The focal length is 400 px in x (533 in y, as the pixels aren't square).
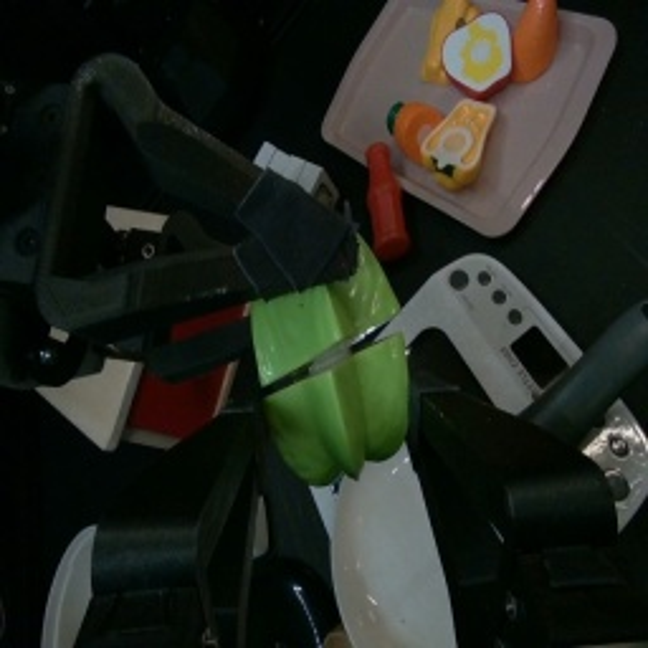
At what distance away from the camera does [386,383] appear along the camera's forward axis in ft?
0.384

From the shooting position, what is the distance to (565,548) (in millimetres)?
72

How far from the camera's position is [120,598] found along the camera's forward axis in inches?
2.73

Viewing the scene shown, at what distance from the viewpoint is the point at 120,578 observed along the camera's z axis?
0.227ft

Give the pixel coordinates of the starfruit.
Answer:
[330,380]

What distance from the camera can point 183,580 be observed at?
2.74 inches

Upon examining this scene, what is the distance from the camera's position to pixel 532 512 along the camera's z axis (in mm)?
72

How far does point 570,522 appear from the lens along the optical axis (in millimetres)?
72

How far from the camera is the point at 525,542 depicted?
0.235 feet
